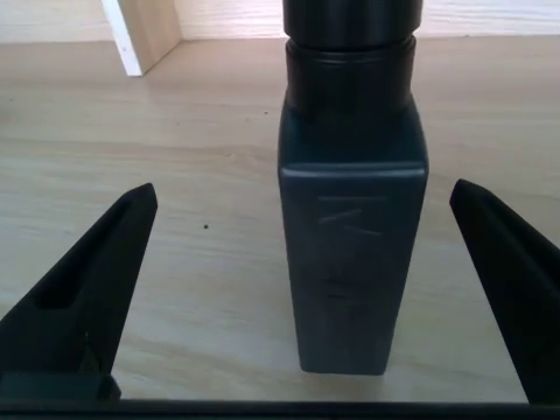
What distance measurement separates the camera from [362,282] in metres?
0.103

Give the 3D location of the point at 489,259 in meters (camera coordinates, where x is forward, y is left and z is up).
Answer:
(0.100, -0.055, -0.013)

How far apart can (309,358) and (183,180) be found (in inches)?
5.86

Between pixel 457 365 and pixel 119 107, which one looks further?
pixel 119 107

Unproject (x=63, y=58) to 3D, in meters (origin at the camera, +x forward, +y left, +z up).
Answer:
(0.438, 0.252, 0.176)

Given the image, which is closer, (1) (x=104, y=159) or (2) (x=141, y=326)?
(2) (x=141, y=326)

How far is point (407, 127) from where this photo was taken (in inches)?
3.27

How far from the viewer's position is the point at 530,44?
0.339 m

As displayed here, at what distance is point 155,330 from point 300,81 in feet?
0.445

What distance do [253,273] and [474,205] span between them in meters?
0.110

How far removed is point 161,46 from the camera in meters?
0.407

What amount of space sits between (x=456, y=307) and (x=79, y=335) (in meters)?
0.148

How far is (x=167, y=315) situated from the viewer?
175mm

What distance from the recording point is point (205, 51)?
0.408 m

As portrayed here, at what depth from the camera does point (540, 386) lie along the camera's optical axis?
7.9cm

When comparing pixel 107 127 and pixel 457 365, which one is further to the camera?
pixel 107 127

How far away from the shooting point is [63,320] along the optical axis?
70mm

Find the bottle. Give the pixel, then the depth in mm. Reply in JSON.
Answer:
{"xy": [351, 244], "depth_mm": 93}
